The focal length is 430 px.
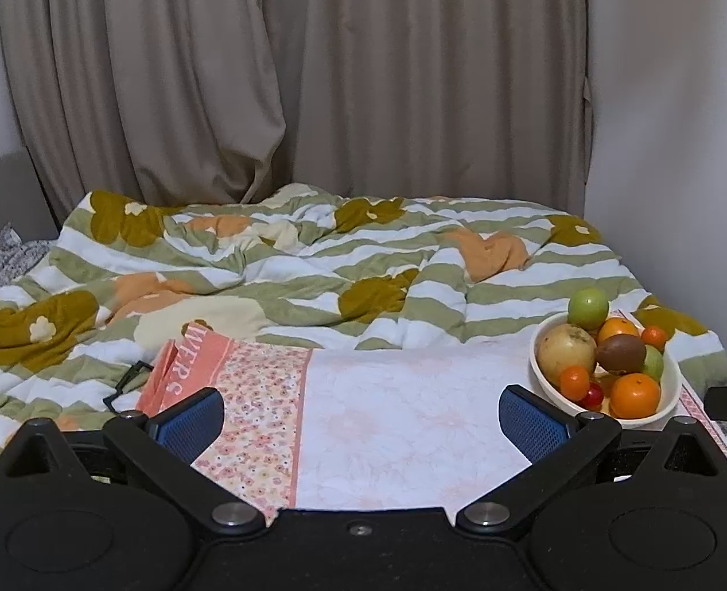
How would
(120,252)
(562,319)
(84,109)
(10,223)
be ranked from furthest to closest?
(84,109), (10,223), (120,252), (562,319)

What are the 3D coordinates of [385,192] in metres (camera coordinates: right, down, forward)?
(0.085, -0.388, 1.589)

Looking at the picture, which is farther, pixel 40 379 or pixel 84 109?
pixel 84 109

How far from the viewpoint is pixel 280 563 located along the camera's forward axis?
51mm

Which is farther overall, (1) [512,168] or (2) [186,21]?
(1) [512,168]

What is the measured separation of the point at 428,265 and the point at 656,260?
0.723 metres

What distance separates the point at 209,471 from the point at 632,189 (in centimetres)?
135.0

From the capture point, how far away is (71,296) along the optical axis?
876 millimetres

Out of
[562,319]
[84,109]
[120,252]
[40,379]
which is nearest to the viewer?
[562,319]

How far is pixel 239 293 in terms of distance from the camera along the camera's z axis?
39.30 inches

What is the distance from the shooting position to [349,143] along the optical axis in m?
1.494

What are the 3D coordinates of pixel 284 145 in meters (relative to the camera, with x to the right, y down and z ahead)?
(-0.275, -0.526, 1.424)

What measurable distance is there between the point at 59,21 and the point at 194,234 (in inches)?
40.77

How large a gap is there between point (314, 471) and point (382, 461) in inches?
2.58

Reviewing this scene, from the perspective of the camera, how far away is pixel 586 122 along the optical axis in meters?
1.292

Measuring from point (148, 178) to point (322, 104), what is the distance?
0.671 meters

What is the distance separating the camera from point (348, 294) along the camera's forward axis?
936 millimetres

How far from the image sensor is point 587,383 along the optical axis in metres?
0.394

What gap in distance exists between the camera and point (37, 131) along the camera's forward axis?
3.911 feet

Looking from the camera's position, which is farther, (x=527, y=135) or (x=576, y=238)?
(x=527, y=135)

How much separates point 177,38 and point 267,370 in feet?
4.050

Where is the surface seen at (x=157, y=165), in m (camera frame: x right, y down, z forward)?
(-0.721, -0.455, 1.331)

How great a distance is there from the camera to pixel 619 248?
1.249 m
